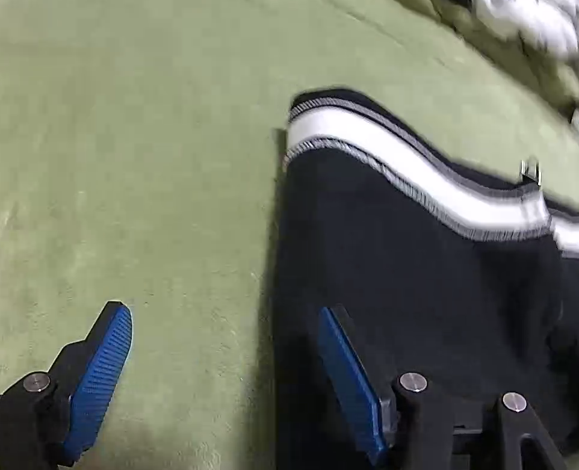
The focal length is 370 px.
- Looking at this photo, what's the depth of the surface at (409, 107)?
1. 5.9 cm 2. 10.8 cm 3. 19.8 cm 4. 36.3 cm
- 4
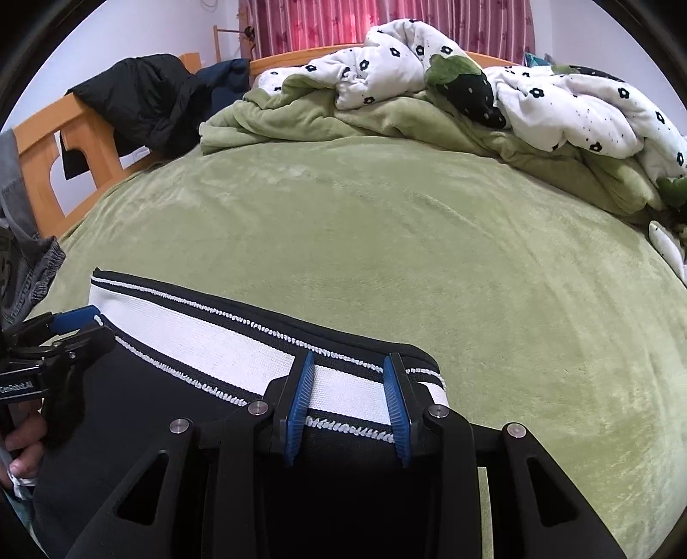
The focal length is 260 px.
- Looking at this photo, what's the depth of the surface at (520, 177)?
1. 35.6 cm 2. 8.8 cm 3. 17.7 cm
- 1
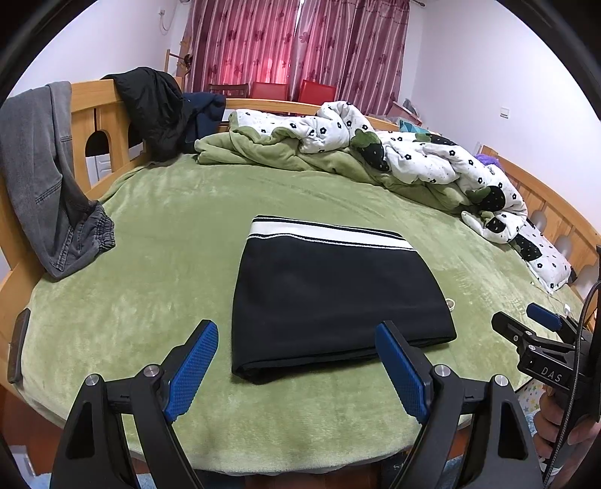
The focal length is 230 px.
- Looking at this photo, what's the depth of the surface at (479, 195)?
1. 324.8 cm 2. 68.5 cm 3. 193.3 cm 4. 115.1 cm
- 2
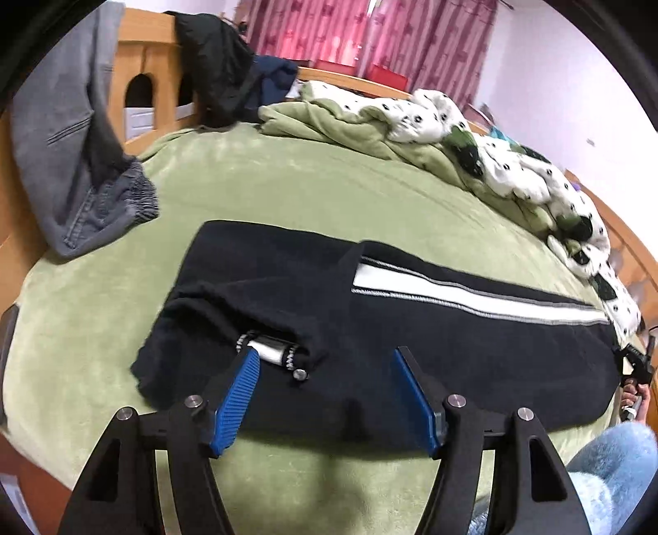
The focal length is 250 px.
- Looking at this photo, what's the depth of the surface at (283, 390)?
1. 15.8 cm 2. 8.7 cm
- 1
